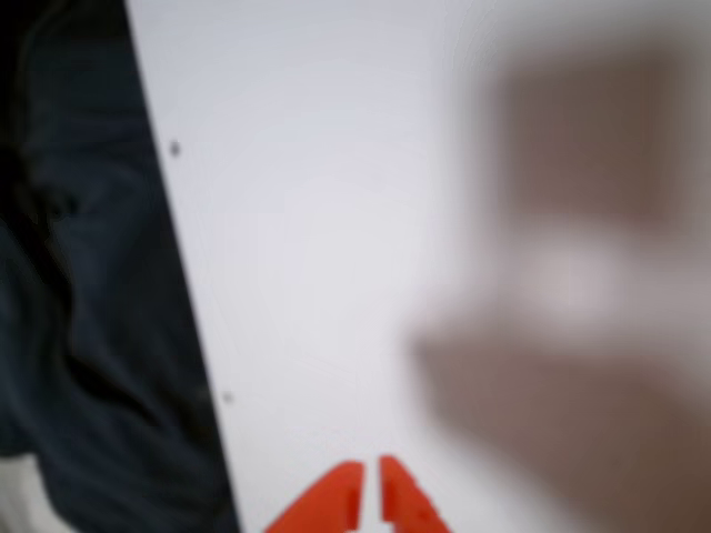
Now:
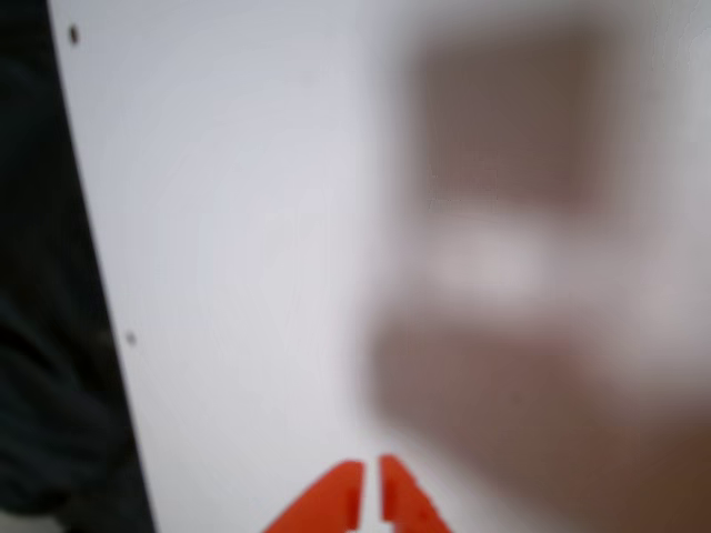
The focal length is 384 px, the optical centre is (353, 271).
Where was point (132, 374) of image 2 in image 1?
[230, 430]
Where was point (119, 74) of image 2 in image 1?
[214, 180]
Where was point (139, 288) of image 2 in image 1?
[235, 353]
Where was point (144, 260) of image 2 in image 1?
[239, 329]
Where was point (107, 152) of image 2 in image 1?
[206, 241]
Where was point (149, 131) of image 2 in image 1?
[241, 224]
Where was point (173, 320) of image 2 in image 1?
[265, 382]
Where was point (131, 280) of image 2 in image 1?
[228, 346]
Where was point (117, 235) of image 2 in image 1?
[215, 309]
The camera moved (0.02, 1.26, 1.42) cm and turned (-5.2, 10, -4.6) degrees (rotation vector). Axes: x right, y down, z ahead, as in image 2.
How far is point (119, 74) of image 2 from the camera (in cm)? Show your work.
In image 1: (214, 180)
Lens distortion: small
With the camera's turn undone = (214, 180) rotated by (5.2, -10, 4.6) degrees = (137, 118)
Parallax in y = 118 - 74 = 44 px
Pixels from centre = 118 - 271 = -153 px
Depth = (focal length * move down - pixels from centre * move ahead) / parallax = (384 * 1.26 - (-153) * 1.42) / 44 = (483.84 - (-217.26)) / 44 = 701.1 / 44 = 15.9 cm
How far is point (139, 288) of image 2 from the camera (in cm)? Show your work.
In image 1: (235, 353)
Lens distortion: small
With the camera's turn undone = (235, 353) rotated by (5.2, -10, 4.6) degrees = (154, 309)
Parallax in y = 309 - 288 = 21 px
Pixels from centre = 309 - 271 = 38 px
Depth = (focal length * move down - pixels from centre * move ahead) / parallax = (384 * 1.26 - 38 * 1.42) / 21 = (483.84 - 53.96) / 21 = 429.88 / 21 = 20.5 cm
